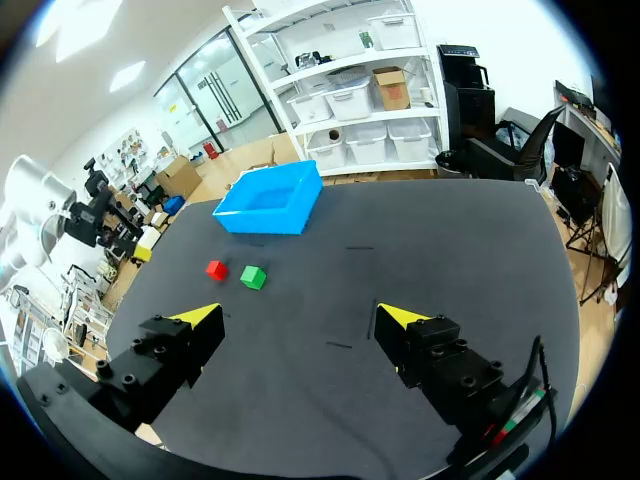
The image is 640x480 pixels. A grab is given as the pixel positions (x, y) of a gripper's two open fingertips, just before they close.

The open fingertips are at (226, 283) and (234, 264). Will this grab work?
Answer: No

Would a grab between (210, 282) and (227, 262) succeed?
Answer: Yes

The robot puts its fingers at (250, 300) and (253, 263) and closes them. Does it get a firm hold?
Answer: Yes

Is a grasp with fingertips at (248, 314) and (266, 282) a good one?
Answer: No

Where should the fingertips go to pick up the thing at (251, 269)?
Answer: [[246, 295], [262, 265]]

